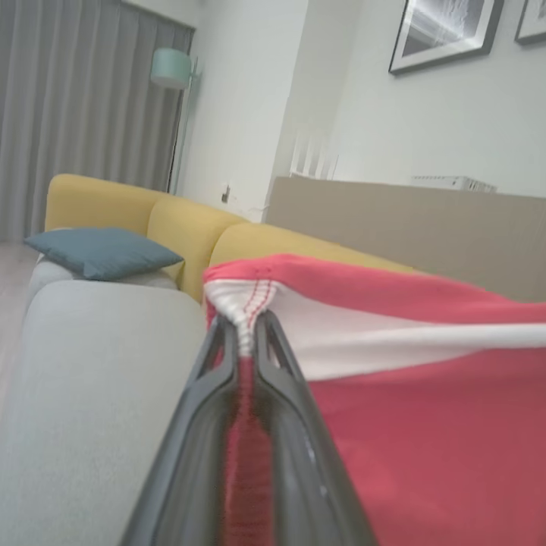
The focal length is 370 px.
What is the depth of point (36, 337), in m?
0.875
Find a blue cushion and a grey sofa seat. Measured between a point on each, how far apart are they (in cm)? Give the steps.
Blue cushion: pixel (103, 251), depth ≈ 145.3 cm
Grey sofa seat: pixel (99, 379), depth ≈ 70.6 cm
Offset in the image plane ≈ 42.3 cm
Depth offset = 145.3 - 70.6 = 74.7 cm
Total distance = √(offset in the image plane² + depth offset²) = √(42.3² + 74.7²) = 85.8 cm
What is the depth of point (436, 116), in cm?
128.7
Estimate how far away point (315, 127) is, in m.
1.741
